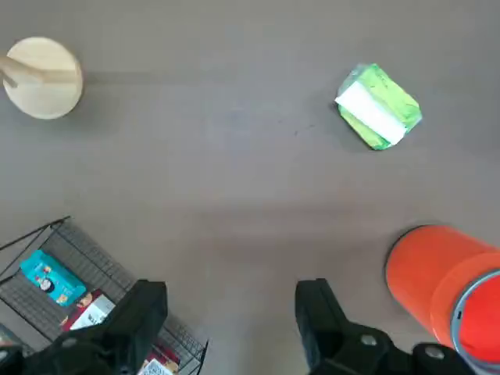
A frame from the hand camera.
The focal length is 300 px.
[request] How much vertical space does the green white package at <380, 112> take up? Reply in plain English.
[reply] In this pose, the height of the green white package at <380, 112> is 6.0 cm.
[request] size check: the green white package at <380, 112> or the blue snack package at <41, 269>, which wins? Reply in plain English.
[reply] Of the two objects, the green white package at <380, 112> and the blue snack package at <41, 269>, the larger is the green white package.
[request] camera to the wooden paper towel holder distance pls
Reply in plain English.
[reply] In this image, the depth of the wooden paper towel holder is roughly 56.5 cm.
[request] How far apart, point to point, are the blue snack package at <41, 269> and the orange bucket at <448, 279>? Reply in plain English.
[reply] The vector from the blue snack package at <41, 269> to the orange bucket at <448, 279> has a length of 71.2 cm.
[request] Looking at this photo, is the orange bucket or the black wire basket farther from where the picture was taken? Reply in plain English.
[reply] Of the orange bucket and the black wire basket, the more distant from the viewpoint is the black wire basket.
